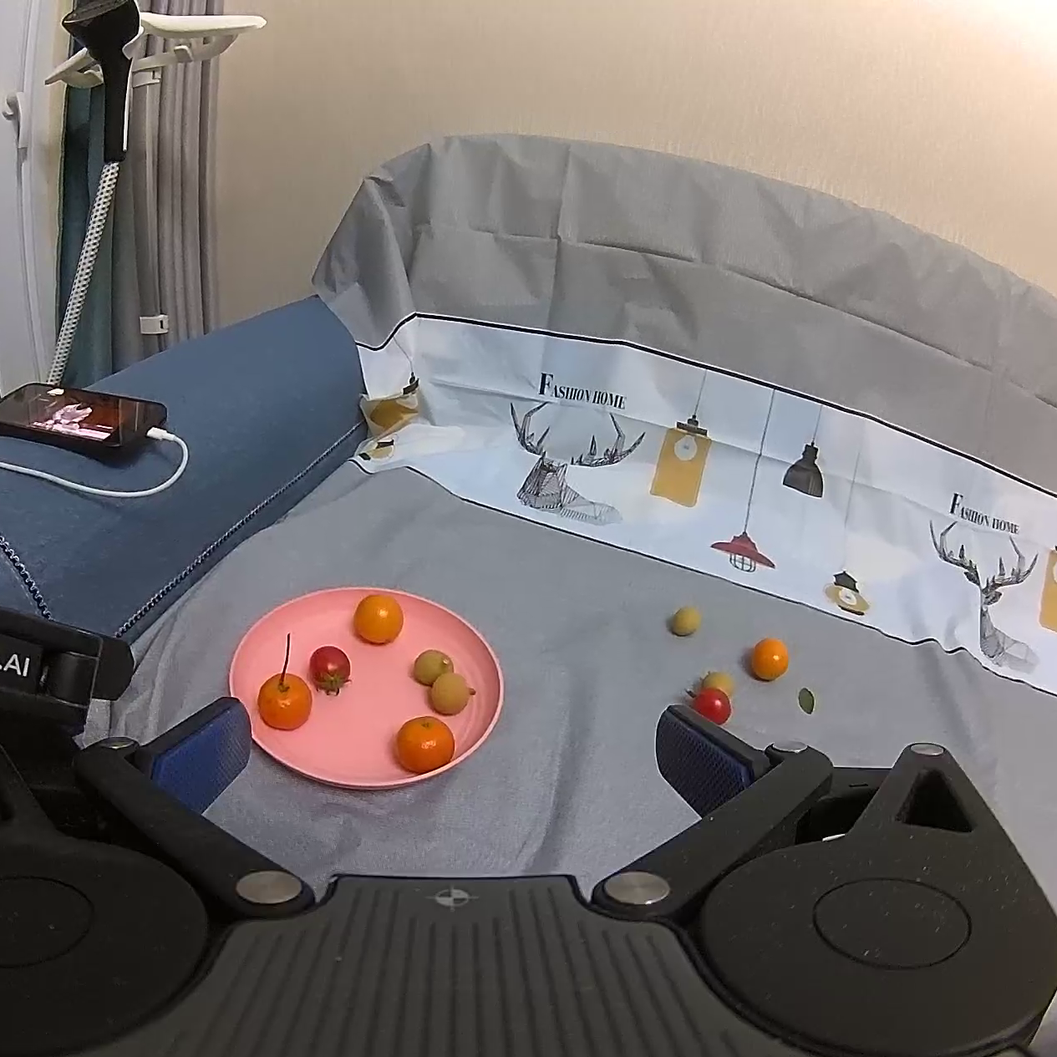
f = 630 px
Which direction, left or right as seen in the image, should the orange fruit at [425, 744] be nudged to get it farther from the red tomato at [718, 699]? left
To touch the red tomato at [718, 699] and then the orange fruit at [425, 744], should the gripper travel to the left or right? left
